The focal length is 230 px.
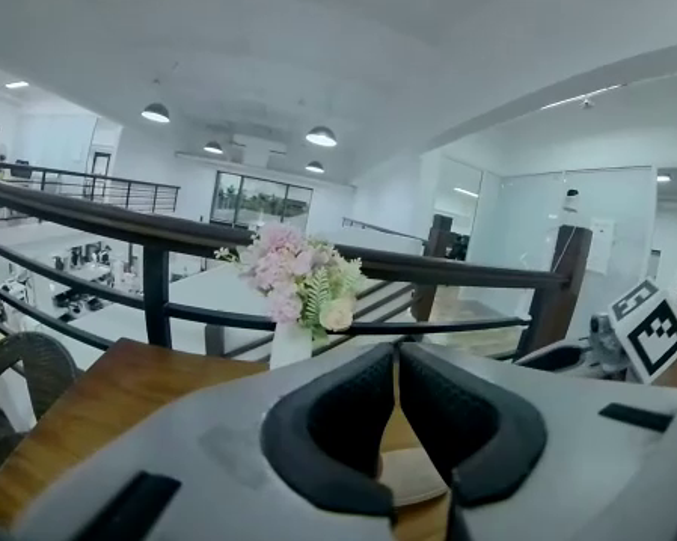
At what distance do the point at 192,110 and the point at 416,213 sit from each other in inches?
211.99

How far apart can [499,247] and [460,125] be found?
7.828 ft

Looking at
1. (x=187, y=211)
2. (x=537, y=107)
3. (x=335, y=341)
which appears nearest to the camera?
(x=537, y=107)

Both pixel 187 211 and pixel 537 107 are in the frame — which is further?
pixel 187 211

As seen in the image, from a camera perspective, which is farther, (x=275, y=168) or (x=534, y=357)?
(x=275, y=168)

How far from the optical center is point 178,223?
51.0cm

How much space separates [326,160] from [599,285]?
629.5cm

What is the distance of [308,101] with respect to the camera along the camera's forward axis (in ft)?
11.737

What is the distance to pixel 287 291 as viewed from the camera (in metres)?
0.267

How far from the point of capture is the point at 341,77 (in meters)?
2.813

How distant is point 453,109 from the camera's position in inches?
67.44

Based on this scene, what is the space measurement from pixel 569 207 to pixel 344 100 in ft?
12.997

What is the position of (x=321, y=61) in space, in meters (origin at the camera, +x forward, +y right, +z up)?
(2.520, -0.400, 2.962)

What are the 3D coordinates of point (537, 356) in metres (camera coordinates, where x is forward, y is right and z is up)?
(0.222, 0.246, -0.124)

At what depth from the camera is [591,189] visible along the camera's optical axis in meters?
1.619

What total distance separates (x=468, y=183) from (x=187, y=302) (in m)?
3.919

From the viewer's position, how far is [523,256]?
2699mm

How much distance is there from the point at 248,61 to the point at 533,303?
448.9 cm

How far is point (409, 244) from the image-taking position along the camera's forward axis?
214.2 cm

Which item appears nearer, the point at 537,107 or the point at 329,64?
the point at 537,107

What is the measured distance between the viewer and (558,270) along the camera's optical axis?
0.807 metres

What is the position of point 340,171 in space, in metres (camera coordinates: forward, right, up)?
(5.750, -0.028, 2.629)

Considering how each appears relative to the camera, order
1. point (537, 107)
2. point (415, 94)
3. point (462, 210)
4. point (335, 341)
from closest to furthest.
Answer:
point (537, 107)
point (335, 341)
point (415, 94)
point (462, 210)
